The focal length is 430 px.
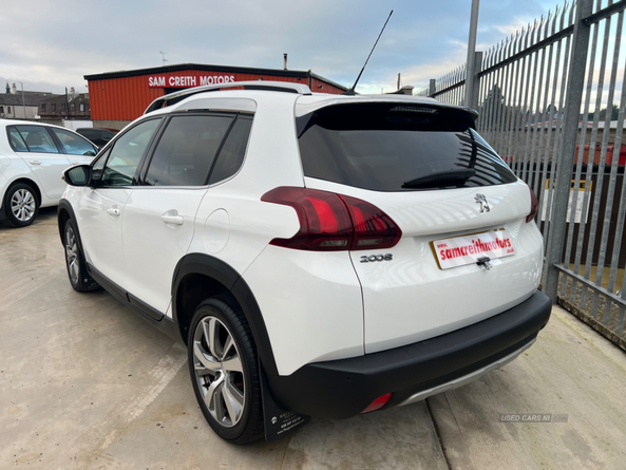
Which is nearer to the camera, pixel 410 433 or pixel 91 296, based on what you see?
pixel 410 433

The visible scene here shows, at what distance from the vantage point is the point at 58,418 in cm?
241

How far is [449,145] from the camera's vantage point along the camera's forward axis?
2.17 metres

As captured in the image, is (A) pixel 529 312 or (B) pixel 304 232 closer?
(B) pixel 304 232

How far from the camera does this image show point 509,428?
234 cm

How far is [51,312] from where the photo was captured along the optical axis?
3846mm

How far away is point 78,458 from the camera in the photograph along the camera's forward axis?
211cm

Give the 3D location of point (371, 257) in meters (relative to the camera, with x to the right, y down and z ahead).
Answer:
(0.22, 0.08, 1.67)

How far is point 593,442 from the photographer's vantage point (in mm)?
2244

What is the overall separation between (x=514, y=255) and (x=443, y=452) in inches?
40.9

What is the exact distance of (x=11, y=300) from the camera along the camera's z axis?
13.5 ft

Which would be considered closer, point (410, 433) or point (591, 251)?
point (410, 433)

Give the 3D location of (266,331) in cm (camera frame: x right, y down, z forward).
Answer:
(-19, 39, 176)

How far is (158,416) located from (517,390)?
84.4 inches

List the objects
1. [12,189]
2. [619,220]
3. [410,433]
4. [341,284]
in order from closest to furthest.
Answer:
[341,284] < [410,433] < [619,220] < [12,189]

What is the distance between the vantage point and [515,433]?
2297 mm

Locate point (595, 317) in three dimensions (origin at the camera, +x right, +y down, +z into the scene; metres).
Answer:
(2.28, 0.66, 3.50)

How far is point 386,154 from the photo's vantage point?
1.89m

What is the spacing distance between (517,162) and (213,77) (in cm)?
2331

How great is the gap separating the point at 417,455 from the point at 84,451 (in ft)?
5.41

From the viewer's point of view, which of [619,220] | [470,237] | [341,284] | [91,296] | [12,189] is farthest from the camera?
[12,189]

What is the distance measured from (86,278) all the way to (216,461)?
272 centimetres

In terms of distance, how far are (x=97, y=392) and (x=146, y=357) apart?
47 cm
